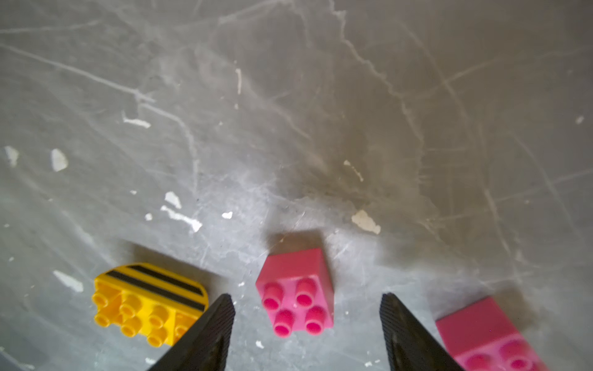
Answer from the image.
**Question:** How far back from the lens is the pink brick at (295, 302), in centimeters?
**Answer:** Depth: 9.5 centimeters.

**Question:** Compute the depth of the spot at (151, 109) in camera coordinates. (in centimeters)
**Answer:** Close to 9.8 centimeters.

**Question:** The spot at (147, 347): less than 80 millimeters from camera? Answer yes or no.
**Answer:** No.

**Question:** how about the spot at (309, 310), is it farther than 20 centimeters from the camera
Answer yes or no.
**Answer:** No.

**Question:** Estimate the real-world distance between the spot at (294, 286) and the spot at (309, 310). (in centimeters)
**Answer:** My estimate is 1.4 centimeters.

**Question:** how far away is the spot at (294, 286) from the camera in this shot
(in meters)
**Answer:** 0.097 meters or so.

